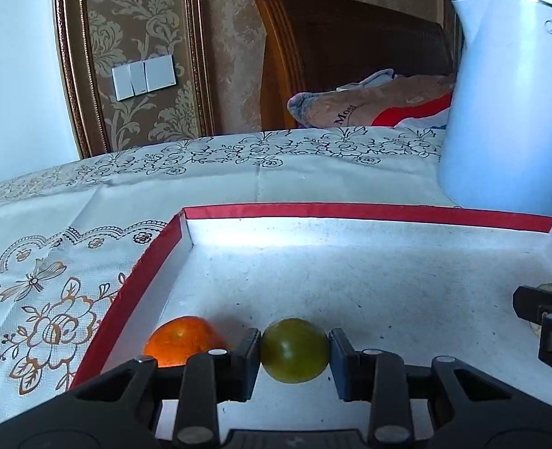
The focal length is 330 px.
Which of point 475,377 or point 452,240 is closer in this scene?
point 475,377

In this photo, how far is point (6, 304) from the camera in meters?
0.22

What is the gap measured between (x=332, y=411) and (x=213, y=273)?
0.13m

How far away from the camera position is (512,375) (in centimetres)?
13.8

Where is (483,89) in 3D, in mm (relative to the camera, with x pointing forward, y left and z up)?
(245, -185, 128)

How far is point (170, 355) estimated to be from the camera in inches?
5.49

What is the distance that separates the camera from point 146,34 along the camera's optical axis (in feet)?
2.37

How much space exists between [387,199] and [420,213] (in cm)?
8.4

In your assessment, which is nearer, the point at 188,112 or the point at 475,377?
the point at 475,377

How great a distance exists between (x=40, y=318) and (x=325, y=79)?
3.778ft

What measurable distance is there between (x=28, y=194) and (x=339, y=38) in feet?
3.89

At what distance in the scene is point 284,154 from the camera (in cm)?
41.9

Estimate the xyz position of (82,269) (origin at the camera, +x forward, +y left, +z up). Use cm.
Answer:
(25.2, 16.6, -3.4)

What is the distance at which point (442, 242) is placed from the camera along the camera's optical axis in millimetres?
231

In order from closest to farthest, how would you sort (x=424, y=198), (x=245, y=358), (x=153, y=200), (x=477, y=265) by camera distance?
(x=245, y=358) < (x=477, y=265) < (x=424, y=198) < (x=153, y=200)

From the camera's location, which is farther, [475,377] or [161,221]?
[161,221]

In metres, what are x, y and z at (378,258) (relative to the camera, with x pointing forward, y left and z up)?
(0.230, -0.073, -0.024)

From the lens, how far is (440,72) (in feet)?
6.22

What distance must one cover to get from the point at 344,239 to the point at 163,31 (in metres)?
0.82

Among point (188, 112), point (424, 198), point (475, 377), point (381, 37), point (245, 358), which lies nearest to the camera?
point (475, 377)

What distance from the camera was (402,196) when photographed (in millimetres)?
316

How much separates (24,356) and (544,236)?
410 mm

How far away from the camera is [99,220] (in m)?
0.32
